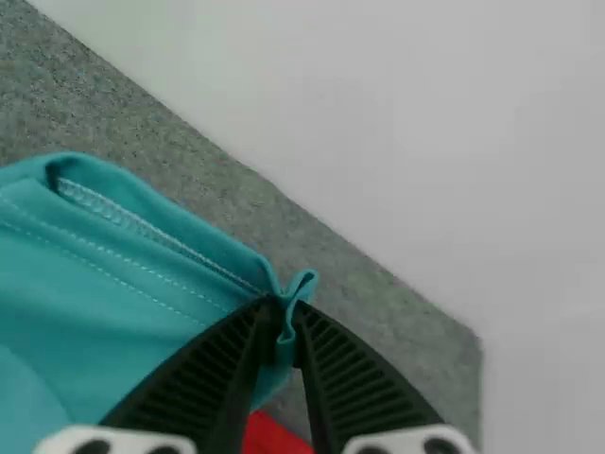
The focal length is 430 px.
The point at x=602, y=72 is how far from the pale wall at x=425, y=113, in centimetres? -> 13.0
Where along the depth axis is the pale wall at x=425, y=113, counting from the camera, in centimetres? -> 38.1
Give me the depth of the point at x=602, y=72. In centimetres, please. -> 31.5
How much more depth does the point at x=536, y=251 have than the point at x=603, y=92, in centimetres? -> 13.9
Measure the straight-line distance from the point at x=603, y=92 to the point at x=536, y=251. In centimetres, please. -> 19.1
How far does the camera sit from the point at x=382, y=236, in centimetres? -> 51.9
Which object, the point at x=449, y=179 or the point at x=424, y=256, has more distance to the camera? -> point at x=424, y=256
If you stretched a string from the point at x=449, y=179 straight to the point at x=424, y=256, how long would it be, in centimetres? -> 13.3
